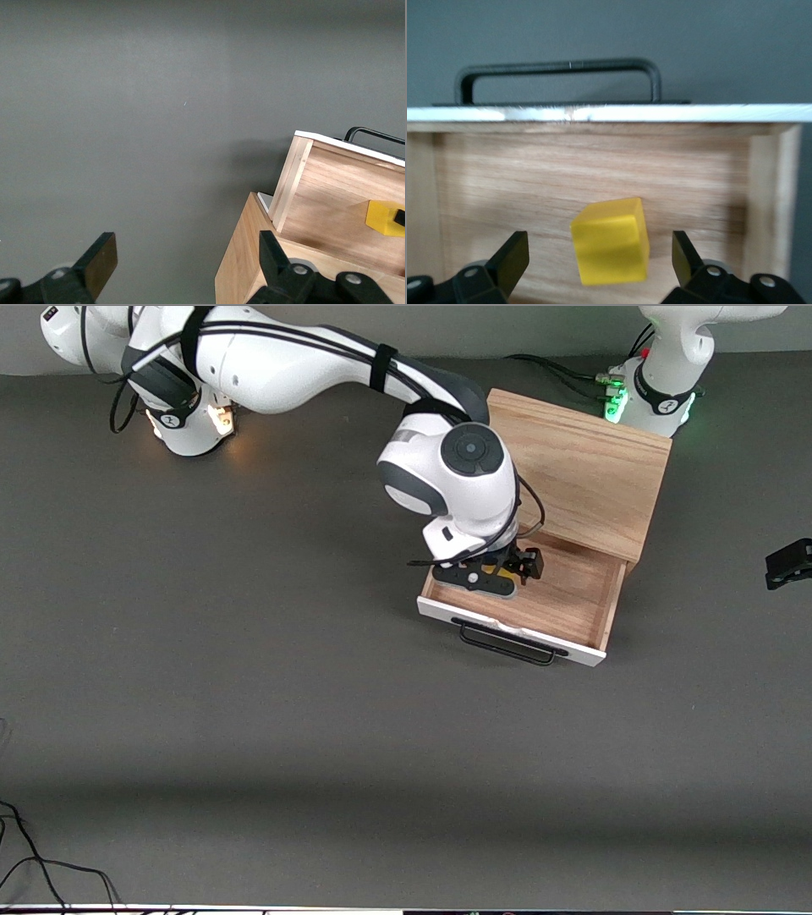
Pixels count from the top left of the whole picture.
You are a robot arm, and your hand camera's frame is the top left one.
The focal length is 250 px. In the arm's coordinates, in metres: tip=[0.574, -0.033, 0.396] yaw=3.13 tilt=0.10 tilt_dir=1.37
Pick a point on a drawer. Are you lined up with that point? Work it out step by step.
Drawer: pixel (323, 191)
Going straight down, the gripper lands at: (203, 148)
Gap right in the image ≈ 0.225 m
Gap up in the image ≈ -0.062 m
Image right, in the arm's axes = (cos(yaw), sin(yaw)) = (cos(3.13), sin(3.13)) = (-1.000, 0.012)
Image up, in the arm's axes = (-sin(yaw), cos(yaw)) = (-0.012, -1.000)
Move = gap right * image right + gap up * image up = 0.225 * (-1.000, 0.012) + (-0.062) * (-0.012, -1.000) = (-0.224, 0.065) m
New position = tip + move = (0.574, -0.033) + (-0.224, 0.065) = (0.350, 0.032) m
Distance to move = sqrt((-0.224)^2 + 0.065^2) = 0.233 m
Lined up (within 0.02 m)? 0.233 >= 0.02, so no
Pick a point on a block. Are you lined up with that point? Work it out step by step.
Block: pixel (382, 218)
Going straight down, the gripper lands at: (203, 148)
Gap right in the image ≈ 0.316 m
Gap up in the image ≈ -0.101 m
Image right, in the arm's axes = (cos(yaw), sin(yaw)) = (cos(3.13), sin(3.13)) = (-1.000, 0.012)
Image up, in the arm's axes = (-sin(yaw), cos(yaw)) = (-0.012, -1.000)
Move = gap right * image right + gap up * image up = 0.316 * (-1.000, 0.012) + (-0.101) * (-0.012, -1.000) = (-0.315, 0.105) m
New position = tip + move = (0.574, -0.033) + (-0.315, 0.105) = (0.259, 0.072) m
Distance to move = sqrt((-0.315)^2 + 0.105^2) = 0.332 m
Lined up (within 0.02 m)? 0.332 >= 0.02, so no
